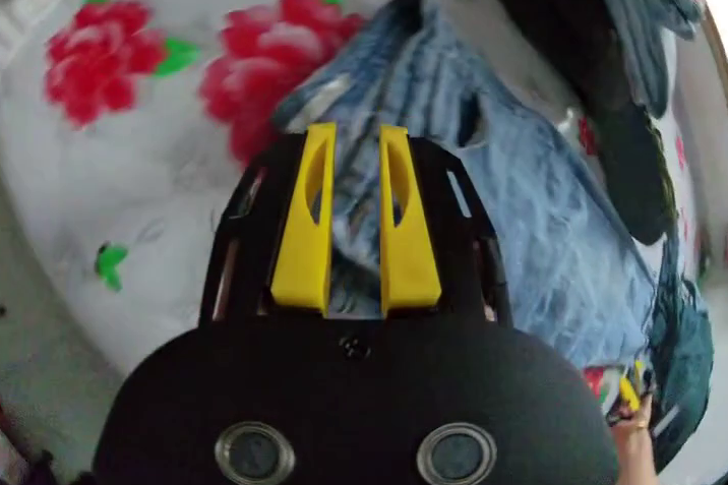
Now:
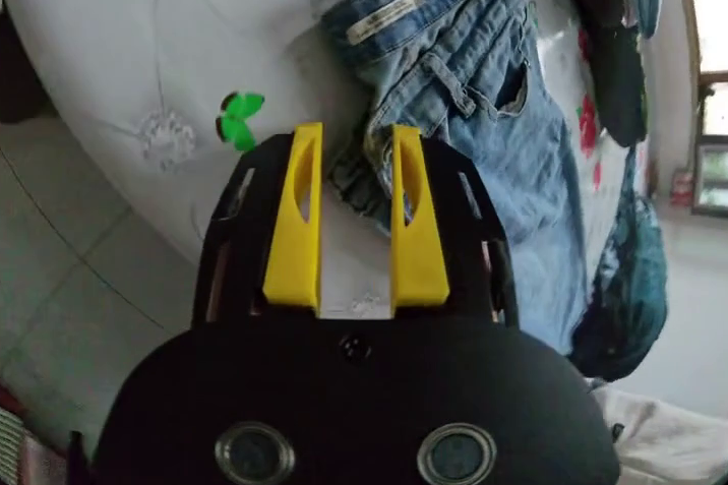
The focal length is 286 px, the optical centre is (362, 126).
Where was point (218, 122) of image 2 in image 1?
[96, 264]
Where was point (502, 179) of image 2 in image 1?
hidden
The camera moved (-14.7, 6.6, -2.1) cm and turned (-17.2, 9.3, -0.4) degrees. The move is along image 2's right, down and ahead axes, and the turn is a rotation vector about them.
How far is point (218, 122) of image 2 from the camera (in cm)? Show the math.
Same point in image 1: (96, 264)
Lens distortion: too large to triangulate
Depth by eye ≈ 16.0 cm
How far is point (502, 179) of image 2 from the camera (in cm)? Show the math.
Same point in image 1: hidden, so can't triangulate
Depth by eye ≈ 27.4 cm
